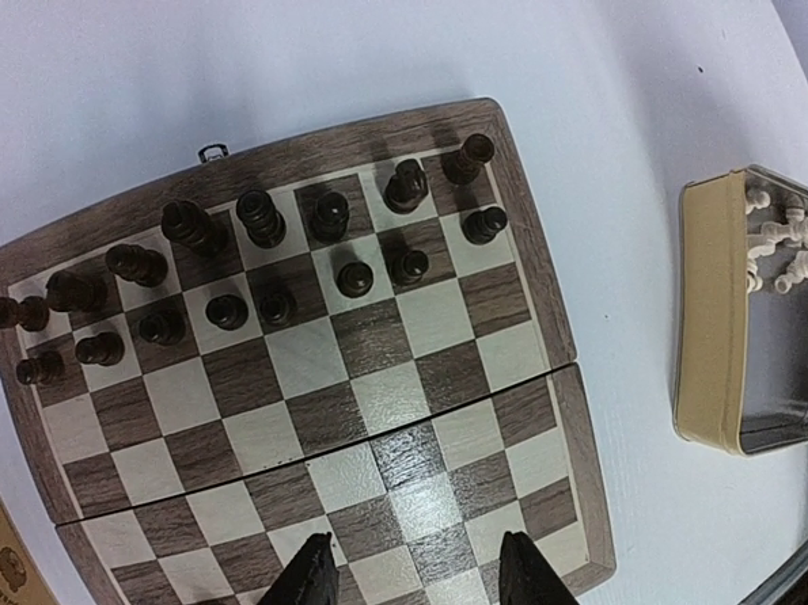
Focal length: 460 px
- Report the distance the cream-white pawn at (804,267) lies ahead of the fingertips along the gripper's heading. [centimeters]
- 21.8cm
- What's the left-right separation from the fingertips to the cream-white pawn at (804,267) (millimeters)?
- Right 313mm
